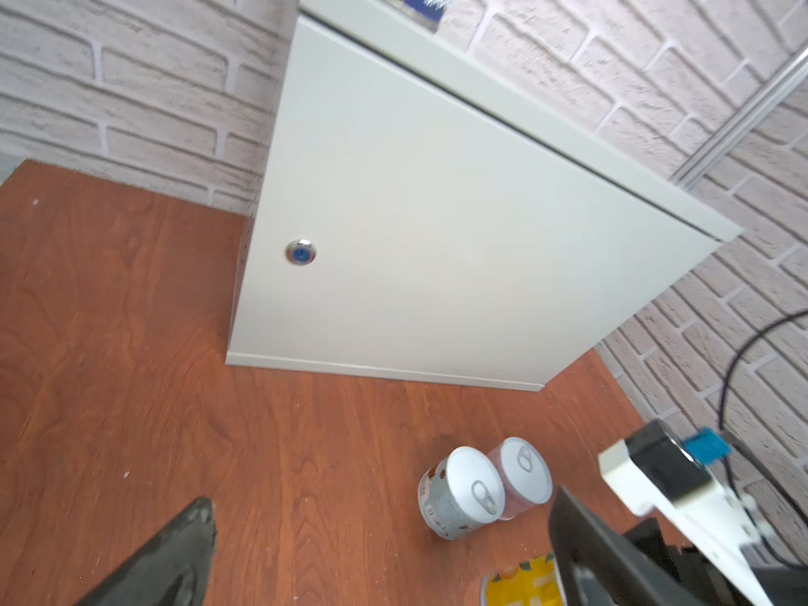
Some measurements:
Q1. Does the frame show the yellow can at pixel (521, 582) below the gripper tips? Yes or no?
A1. Yes.

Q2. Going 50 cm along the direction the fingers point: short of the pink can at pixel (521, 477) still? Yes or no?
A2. no

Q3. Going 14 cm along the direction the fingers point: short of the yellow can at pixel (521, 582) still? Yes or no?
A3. no

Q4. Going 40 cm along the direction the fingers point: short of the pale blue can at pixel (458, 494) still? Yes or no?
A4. no

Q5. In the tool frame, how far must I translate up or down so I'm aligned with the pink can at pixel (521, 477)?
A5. In the tool frame, the vertical correction needed to align with the pink can at pixel (521, 477) is 25.8 cm down.

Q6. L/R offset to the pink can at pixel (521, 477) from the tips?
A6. The lateral shift required before the jaws line up with the pink can at pixel (521, 477) is 16.9 cm to the right.

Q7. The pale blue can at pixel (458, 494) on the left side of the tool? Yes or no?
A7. no

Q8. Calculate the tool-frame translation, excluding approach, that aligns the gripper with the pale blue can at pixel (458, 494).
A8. To line the gripper up with the pale blue can at pixel (458, 494) in its own frame, it should move 8.2 cm to the right and 22.8 cm down.

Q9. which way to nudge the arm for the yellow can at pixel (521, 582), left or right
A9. The lateral correction needed for the yellow can at pixel (521, 582) is to the right.

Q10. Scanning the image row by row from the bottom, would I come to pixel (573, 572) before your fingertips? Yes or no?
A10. Yes.

